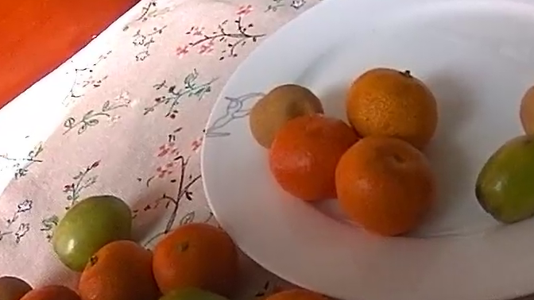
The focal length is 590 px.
the mandarin located at (x=385, y=185) - width: 3.1 cm
farther target (the round white ceramic plate, the mandarin located at (x=385, y=185)): the round white ceramic plate
Euclidean distance the mandarin located at (x=385, y=185) to the round white ceramic plate located at (x=478, y=31): 12.2 cm
